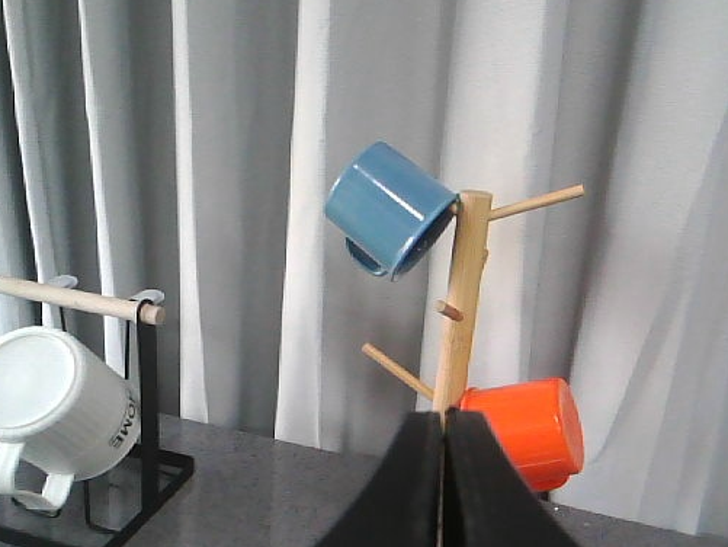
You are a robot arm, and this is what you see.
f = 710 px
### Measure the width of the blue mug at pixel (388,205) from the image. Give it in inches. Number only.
2.9

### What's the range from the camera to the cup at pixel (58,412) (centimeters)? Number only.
46.1

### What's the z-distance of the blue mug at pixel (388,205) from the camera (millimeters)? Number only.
455

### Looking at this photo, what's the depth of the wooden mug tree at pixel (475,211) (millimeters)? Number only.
459

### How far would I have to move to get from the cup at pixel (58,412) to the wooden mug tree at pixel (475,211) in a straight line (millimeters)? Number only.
296

